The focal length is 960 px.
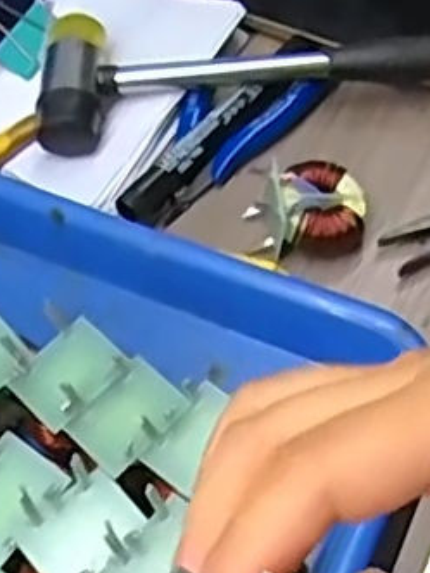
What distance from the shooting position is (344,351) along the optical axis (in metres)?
0.374

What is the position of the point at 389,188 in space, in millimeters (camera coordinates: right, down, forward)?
(78, -43, 422)

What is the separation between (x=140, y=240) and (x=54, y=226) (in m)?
0.039

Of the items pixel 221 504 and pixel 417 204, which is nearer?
pixel 221 504

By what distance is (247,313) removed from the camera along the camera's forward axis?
1.271 feet

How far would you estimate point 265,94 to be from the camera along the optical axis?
1.464ft

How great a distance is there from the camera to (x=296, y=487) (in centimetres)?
17.4

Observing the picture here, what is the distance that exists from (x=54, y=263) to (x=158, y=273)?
51 millimetres

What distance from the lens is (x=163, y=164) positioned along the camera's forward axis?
16.57 inches

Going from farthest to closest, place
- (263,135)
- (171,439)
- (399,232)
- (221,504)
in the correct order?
(263,135)
(399,232)
(171,439)
(221,504)

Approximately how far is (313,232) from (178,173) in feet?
0.224

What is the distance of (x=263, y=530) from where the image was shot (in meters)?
0.173

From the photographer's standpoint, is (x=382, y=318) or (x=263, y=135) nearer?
(x=382, y=318)

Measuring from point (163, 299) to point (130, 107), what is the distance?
10.4cm

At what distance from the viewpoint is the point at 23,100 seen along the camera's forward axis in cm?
47.1

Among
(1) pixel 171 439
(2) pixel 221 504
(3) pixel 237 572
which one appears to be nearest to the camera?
(3) pixel 237 572

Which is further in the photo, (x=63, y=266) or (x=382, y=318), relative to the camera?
(x=63, y=266)

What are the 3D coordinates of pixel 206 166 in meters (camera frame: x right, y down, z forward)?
(-0.004, -0.054, 0.432)

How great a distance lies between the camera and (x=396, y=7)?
1.676ft

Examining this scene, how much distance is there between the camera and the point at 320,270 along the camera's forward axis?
413 millimetres

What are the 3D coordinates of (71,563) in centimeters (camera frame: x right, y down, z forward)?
(-4.4, 8.6, 31.5)

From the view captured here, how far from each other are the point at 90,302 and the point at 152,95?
10.4cm

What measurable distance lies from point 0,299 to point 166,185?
0.087m
